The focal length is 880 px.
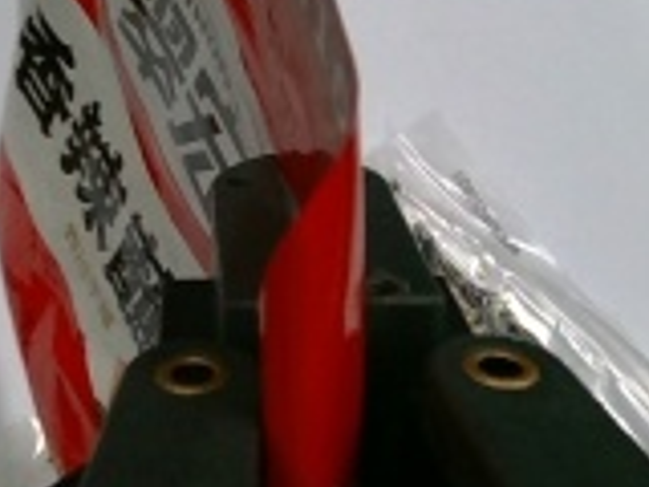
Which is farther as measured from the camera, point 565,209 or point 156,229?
point 565,209

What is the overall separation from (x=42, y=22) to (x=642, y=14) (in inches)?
15.86

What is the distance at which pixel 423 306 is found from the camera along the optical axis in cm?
8.0

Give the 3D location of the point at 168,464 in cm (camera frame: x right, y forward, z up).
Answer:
(-1.1, 6.1, -1.5)

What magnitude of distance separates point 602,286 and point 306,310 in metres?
0.343

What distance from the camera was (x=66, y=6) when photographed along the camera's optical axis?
0.507 feet

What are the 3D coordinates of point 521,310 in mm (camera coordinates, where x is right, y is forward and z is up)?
(75, 358, -25)

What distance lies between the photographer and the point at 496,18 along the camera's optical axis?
449 millimetres

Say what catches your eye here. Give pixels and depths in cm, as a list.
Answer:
- red foil (172,46): 11.7 cm

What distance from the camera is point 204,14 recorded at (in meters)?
0.102

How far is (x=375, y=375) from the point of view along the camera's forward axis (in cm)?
8.1

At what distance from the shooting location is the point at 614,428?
0.067 m

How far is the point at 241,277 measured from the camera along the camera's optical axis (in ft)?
0.276

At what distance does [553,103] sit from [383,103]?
3.58 inches

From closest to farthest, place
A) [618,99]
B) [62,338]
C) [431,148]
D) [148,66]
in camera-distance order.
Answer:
[148,66] → [62,338] → [431,148] → [618,99]

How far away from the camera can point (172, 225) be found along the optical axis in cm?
13.9

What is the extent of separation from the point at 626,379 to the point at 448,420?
312mm
